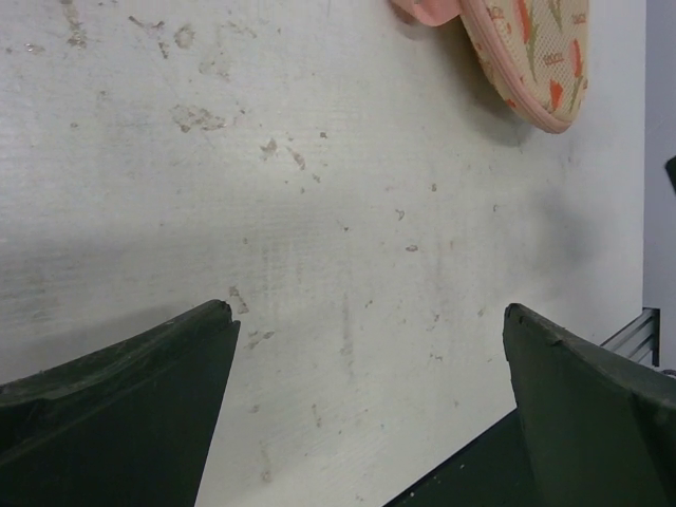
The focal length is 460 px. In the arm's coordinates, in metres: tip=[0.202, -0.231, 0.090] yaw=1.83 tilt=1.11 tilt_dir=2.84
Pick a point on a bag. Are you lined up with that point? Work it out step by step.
Bag: at (525, 32)
Spot straight below the gripper: (239, 293)
Error right in the picture: about 0.161 m
Error up in the picture: about 0.156 m
Picture right, in the arm's axes = (cos(yaw), sin(yaw)) = (cos(1.83), sin(1.83)) = (-0.256, 0.967)
Picture up, in the arm's axes = (-sin(yaw), cos(yaw)) = (-0.967, -0.256)
Move = error right * picture right + error up * picture up = 0.161 * (-0.256, 0.967) + 0.156 * (-0.967, -0.256) = (-0.192, 0.116) m
Target = tip + move = (0.202, -0.231) + (-0.192, 0.116) = (0.010, -0.115) m
Distance to move = sqrt((-0.192)^2 + 0.116^2) = 0.224 m
Lined up (within 0.02 m)? 0.224 >= 0.02, so no
